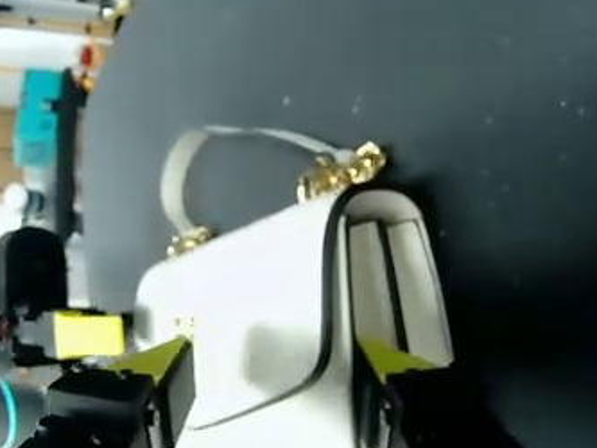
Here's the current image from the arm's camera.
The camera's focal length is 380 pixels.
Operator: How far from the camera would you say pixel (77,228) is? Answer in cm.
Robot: 122.3 centimeters
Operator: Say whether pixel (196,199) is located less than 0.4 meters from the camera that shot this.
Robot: yes
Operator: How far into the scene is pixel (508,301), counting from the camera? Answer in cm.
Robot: 11.5 centimeters
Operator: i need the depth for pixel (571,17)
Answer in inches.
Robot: 3.5 inches
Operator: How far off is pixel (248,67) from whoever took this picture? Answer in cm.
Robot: 22.8 centimeters
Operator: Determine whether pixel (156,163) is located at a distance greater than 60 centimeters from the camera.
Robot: no
